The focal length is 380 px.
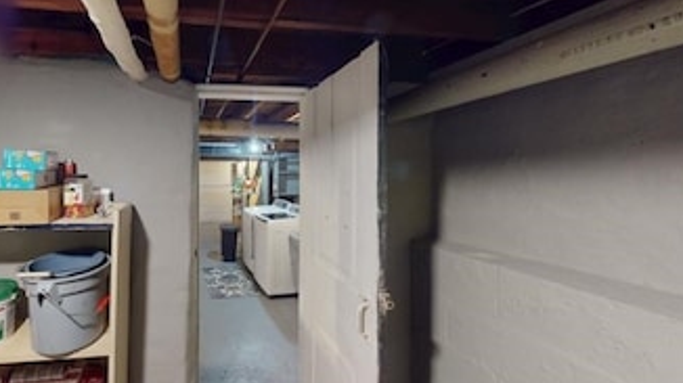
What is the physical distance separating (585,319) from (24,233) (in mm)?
1968

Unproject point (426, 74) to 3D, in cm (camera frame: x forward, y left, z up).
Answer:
(205, -32, 57)

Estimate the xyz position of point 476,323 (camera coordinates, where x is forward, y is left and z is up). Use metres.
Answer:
(1.79, -0.45, -0.52)

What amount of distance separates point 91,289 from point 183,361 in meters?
0.68

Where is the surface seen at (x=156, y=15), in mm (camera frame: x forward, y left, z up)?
(832, 470, 437)

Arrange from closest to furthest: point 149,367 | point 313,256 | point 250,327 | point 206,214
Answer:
1. point 149,367
2. point 313,256
3. point 250,327
4. point 206,214

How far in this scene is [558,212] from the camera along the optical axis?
158 centimetres

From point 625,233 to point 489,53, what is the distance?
28.8 inches

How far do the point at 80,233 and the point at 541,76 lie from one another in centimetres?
170

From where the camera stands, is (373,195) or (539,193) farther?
(539,193)

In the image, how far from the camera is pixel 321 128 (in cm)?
176

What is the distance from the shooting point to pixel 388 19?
1393 mm

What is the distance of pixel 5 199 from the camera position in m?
0.92

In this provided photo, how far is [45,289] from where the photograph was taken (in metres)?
1.00

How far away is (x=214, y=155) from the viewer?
5.74m

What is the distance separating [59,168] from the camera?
4.02 ft

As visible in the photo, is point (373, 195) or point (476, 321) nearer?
point (373, 195)

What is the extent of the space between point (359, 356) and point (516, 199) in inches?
32.9

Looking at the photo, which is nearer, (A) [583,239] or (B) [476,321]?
(A) [583,239]

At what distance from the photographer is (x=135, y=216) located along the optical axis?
148 cm

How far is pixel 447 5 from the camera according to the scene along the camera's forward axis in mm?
1519

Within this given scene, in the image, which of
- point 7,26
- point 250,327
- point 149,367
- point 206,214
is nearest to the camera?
point 7,26

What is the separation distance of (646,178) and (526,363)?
697mm
